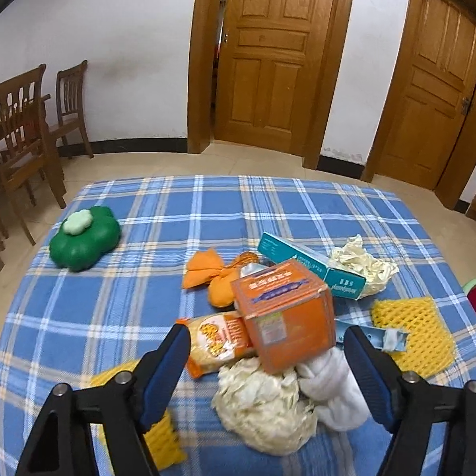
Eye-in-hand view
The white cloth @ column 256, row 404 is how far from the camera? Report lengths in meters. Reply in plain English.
The white cloth @ column 256, row 404 appears at a camera distance of 0.120 meters.
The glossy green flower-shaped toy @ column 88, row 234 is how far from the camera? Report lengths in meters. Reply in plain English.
The glossy green flower-shaped toy @ column 88, row 234 appears at a camera distance of 0.211 meters.
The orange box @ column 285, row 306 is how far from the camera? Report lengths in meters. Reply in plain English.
The orange box @ column 285, row 306 appears at a camera distance of 0.116 meters.
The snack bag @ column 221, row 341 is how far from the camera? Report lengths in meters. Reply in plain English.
The snack bag @ column 221, row 341 appears at a camera distance of 0.162 meters.
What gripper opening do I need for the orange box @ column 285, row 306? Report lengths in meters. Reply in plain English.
For the orange box @ column 285, row 306, the width is 0.045 meters.
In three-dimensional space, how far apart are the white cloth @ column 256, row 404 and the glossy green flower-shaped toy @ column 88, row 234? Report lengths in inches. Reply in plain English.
In the real scene, the white cloth @ column 256, row 404 and the glossy green flower-shaped toy @ column 88, row 234 are separated by 9.3 inches, point to point.
